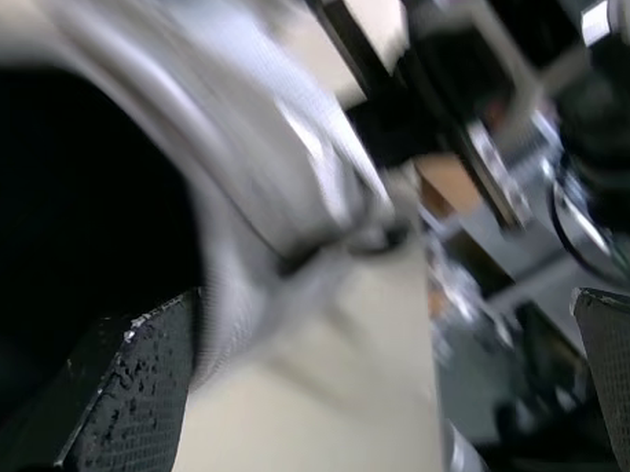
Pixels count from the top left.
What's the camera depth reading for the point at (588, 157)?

~29.9 cm

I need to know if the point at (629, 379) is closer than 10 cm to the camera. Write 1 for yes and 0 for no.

1

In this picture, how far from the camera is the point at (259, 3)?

~30.2 cm

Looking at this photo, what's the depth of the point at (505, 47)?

~18.9 cm

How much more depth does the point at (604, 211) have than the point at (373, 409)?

~14.4 cm

